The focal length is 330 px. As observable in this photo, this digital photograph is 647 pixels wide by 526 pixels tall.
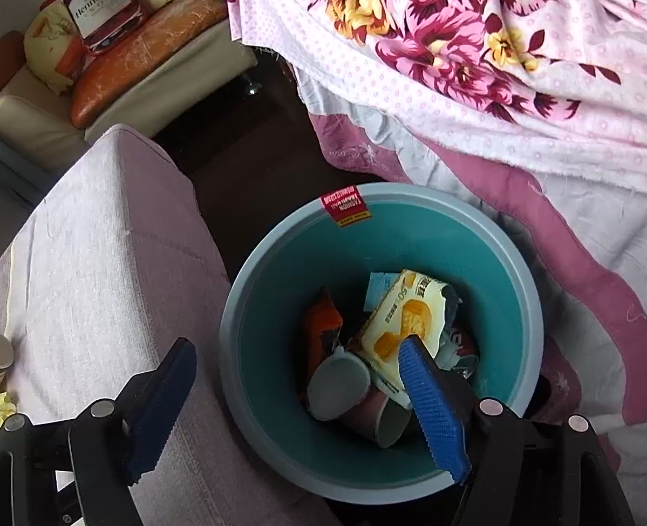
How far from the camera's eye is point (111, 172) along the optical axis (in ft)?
1.019

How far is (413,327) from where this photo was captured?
29.5 centimetres

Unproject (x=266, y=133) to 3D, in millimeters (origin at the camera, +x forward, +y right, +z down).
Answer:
(1066, -191, -444)

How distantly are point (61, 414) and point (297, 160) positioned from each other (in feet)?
2.991

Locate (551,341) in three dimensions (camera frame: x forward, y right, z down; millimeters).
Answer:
(315, 269, 92)

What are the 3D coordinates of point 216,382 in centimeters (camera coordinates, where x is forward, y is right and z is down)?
(23.0, -7.9, 9.1)

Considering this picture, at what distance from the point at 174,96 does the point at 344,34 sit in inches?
34.69

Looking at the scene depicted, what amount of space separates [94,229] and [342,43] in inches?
12.68

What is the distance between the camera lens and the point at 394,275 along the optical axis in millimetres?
360

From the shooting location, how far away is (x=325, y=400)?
0.988 ft

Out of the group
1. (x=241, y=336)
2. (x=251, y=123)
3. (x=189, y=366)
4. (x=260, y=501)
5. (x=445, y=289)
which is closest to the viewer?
(x=189, y=366)

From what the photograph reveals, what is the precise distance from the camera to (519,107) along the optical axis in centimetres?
17.1

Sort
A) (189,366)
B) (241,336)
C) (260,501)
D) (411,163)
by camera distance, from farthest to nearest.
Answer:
(411,163)
(241,336)
(260,501)
(189,366)

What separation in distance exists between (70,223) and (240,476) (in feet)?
1.087

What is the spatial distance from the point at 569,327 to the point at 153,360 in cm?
36.6

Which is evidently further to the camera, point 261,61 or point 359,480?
point 261,61

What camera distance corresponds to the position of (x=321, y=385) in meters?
0.307

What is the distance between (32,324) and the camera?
10.12 inches

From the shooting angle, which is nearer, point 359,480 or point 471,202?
point 359,480

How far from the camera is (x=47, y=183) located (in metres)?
0.820

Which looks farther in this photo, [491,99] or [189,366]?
[491,99]

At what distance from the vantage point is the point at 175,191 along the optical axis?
0.412m

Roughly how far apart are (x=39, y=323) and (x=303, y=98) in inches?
19.45
